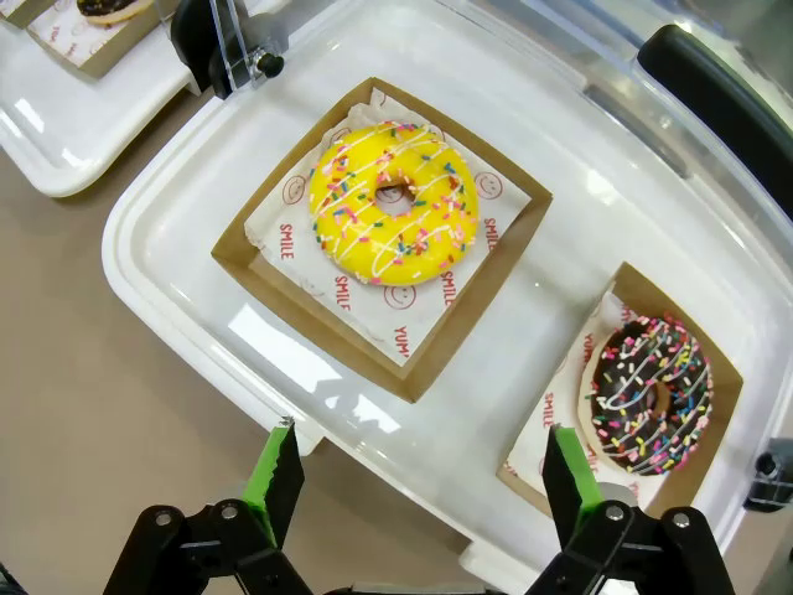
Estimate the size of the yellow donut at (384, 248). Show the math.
True size ≈ 8.8 cm
Edges: (310, 203), (476, 203)
Apparent size = 476 - 310 = 166 px
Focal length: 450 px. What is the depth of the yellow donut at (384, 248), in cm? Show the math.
Depth = focal length * true size / apparent size = 450 * 8.8 / 166 = 23.9 cm
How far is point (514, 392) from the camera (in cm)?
24.8
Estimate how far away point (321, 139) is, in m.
0.239
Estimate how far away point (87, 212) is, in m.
0.245
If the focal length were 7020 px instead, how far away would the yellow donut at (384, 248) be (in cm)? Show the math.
Depth = focal length * true size / apparent size = 7020 * 8.8 / 166 = 372.1 cm
